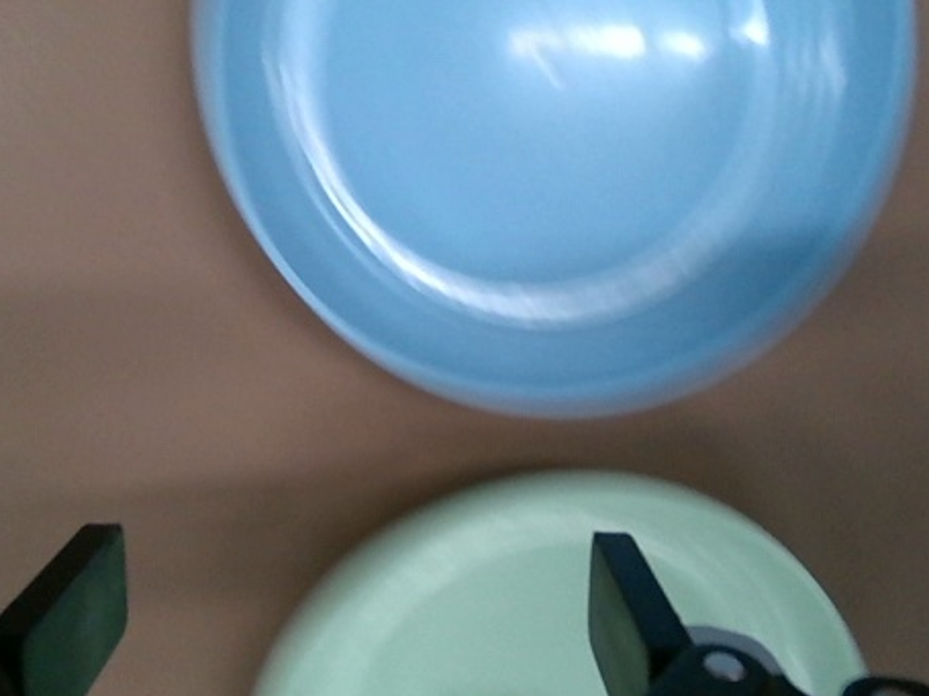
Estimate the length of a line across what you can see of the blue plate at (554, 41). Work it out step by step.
Real size ≈ 20.8 cm
Edges: (201, 93), (907, 93)
Size in pixels = 907 - 201 = 706 px
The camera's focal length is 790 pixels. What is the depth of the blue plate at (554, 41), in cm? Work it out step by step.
Depth = focal length · real size / size in pixels = 790 · 20.8 / 706 = 23.3 cm
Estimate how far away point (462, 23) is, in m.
0.226
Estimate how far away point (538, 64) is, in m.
0.231
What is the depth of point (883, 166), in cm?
23.9
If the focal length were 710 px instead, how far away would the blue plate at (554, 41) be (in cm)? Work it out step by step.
Depth = focal length · real size / size in pixels = 710 · 20.8 / 706 = 20.9 cm
